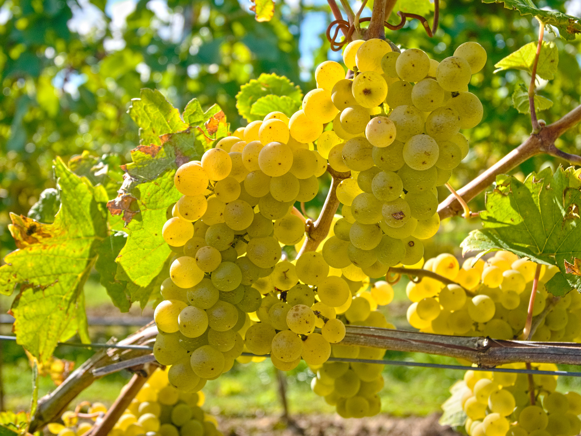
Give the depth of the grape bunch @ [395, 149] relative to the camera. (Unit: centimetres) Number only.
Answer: 27.8
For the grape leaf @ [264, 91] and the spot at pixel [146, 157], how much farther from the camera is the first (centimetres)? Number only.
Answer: 6.9
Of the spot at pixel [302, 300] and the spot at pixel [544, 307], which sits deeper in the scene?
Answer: spot at pixel [544, 307]
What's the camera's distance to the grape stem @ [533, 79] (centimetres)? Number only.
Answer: 36.7
